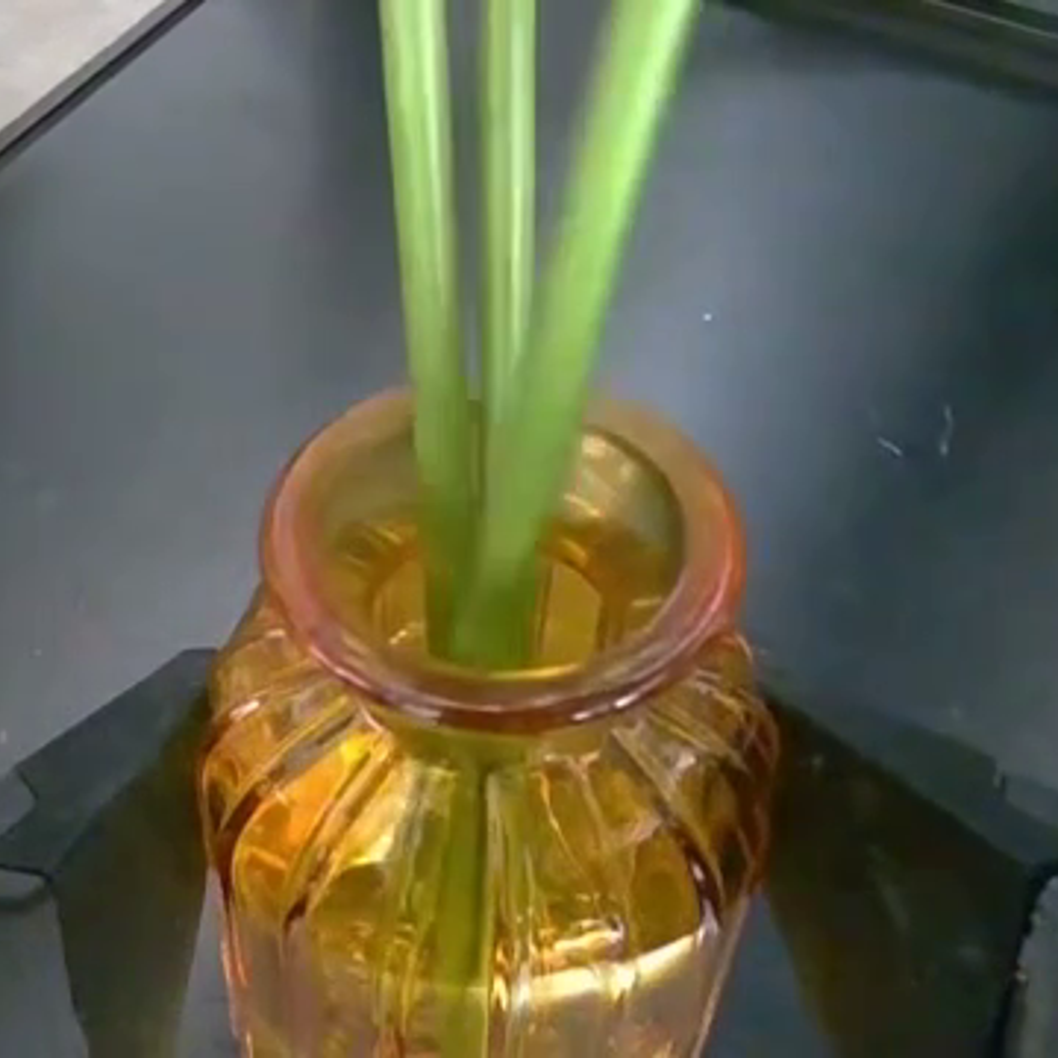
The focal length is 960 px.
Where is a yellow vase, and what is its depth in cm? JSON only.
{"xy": [489, 827], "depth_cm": 7.7}
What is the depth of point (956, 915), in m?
0.068
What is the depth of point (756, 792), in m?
0.084
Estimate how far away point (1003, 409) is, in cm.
26.1
